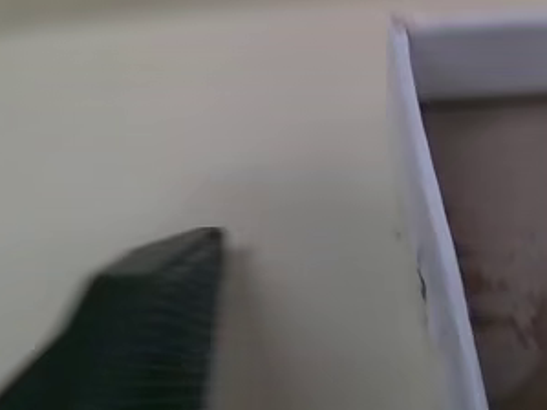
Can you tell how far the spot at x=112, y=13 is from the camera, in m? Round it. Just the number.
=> 0.13
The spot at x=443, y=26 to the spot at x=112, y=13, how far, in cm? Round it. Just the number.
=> 6
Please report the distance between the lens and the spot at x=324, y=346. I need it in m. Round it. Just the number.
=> 0.10
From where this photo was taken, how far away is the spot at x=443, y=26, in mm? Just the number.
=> 109
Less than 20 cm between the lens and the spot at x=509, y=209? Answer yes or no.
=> yes
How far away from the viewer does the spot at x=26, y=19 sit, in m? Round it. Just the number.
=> 0.13
